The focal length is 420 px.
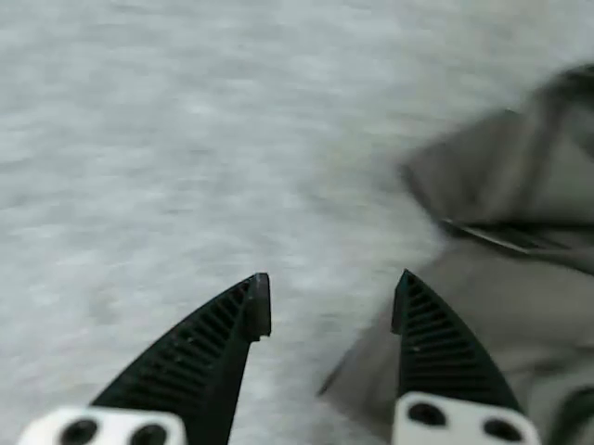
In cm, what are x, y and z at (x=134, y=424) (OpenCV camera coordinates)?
(-2.6, 3.5, 7.2)

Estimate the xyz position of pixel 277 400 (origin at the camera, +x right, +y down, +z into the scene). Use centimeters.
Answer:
(-0.5, 9.1, 21.2)

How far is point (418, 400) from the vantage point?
3.04 inches

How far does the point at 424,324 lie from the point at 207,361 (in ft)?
0.173

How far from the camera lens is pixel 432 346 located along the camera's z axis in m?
0.096

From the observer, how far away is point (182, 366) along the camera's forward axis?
9.1cm

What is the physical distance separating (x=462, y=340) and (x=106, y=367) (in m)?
0.169

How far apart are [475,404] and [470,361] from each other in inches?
0.56

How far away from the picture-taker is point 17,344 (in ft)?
0.645

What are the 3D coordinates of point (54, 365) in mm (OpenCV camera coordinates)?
(-109, 70, 200)

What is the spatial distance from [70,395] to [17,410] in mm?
27

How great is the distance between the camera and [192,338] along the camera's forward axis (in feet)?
0.324

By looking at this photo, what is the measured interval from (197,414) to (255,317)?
4.3cm

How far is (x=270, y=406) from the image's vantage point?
212 mm

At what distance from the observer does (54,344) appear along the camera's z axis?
198 millimetres

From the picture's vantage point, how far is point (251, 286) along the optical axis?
12.4 centimetres

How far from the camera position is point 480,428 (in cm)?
7.2
